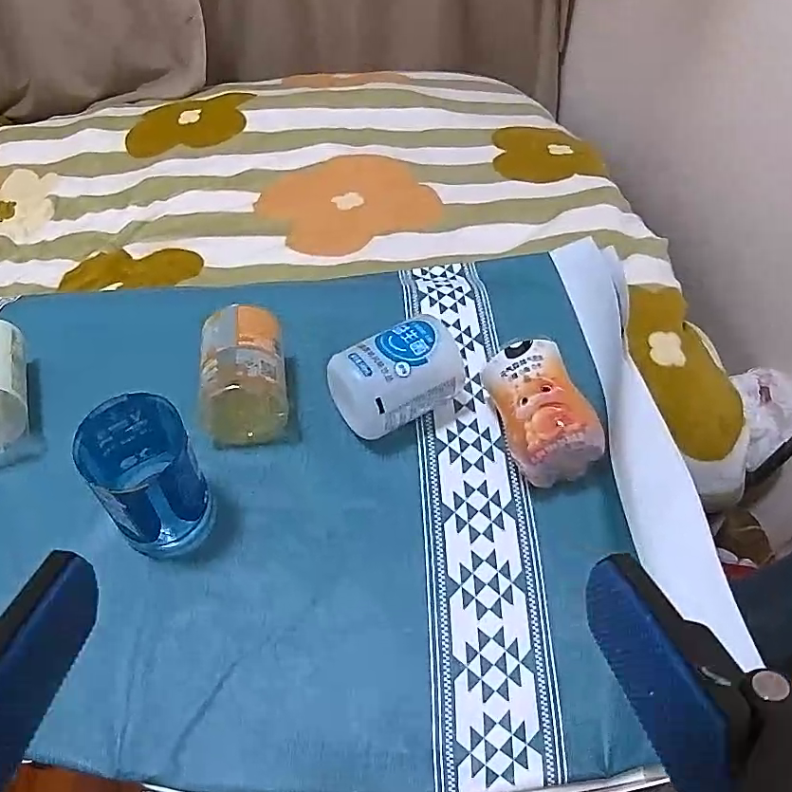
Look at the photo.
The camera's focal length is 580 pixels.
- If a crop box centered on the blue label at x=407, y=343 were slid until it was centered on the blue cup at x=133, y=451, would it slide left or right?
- left
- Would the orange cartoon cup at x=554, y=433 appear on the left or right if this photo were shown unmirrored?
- right
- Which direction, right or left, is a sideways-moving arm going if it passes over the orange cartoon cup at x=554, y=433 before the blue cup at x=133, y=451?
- left
